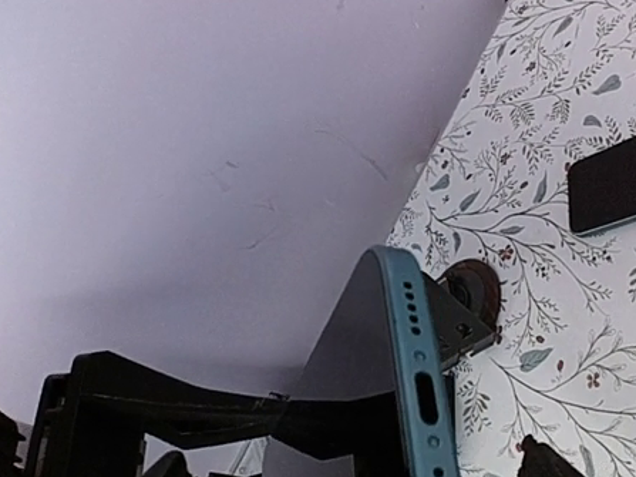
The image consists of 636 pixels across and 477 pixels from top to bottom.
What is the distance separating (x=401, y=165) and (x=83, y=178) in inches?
16.53

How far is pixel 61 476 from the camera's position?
14.1cm

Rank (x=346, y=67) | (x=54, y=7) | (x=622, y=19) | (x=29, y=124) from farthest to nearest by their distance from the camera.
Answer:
(x=346, y=67) > (x=29, y=124) > (x=54, y=7) > (x=622, y=19)

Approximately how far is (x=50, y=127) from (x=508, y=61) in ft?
1.788

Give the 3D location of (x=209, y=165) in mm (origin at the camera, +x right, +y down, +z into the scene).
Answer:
(-134, -89, 584)

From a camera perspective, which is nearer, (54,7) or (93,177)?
(54,7)

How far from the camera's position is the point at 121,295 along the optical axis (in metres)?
0.601

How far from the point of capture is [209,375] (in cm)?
67.8

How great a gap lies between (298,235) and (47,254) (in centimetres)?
33.3

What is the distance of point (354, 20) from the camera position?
57.4cm

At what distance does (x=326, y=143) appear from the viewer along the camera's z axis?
2.029ft

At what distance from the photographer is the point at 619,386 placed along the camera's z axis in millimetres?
277

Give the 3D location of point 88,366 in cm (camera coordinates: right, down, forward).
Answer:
(-8.7, 4.8, 16.6)

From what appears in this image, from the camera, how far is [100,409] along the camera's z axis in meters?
0.166

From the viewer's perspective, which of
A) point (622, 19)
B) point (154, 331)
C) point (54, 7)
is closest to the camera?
point (622, 19)

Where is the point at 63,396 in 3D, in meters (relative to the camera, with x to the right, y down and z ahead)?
(-0.102, 0.063, 0.168)

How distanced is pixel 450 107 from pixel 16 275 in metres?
0.633

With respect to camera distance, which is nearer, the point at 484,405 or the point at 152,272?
the point at 484,405

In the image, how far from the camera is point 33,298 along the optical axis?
564mm

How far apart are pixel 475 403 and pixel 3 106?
1.949 ft

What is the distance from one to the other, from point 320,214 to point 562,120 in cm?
33.9

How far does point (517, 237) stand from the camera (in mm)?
414
